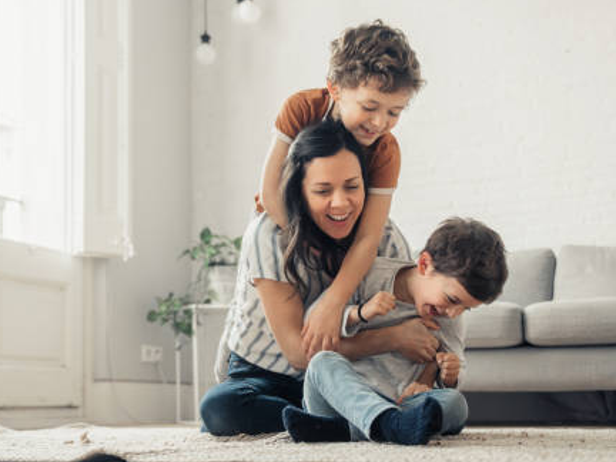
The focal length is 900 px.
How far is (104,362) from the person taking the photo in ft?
15.0

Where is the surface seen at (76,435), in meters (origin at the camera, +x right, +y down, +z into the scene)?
(-0.68, 0.60, 2.65)

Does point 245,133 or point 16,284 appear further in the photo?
point 245,133

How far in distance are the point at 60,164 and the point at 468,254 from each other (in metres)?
3.18

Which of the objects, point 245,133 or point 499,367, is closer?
point 499,367

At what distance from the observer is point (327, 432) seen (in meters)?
1.63

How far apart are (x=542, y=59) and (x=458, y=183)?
2.50 feet

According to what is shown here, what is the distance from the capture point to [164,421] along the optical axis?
4946 millimetres

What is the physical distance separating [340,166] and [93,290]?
2.94 meters

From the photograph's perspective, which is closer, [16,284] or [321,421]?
[321,421]

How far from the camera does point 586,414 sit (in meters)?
3.43

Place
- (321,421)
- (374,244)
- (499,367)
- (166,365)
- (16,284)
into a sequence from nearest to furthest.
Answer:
(321,421), (374,244), (499,367), (16,284), (166,365)

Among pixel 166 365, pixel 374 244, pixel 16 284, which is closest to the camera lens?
pixel 374 244

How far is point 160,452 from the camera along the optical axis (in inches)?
60.1

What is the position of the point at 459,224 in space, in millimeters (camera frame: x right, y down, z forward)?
(296, -13, 1745)

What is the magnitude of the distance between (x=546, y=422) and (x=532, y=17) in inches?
85.3

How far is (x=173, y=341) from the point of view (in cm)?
512

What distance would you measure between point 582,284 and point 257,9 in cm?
248

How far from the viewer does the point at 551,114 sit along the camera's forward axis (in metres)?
4.52

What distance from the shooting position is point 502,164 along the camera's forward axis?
15.1 feet

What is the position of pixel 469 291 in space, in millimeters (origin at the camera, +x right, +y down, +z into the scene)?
(306, 115, 1691)

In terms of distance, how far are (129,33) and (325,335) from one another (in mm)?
3376

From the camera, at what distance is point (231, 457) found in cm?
139
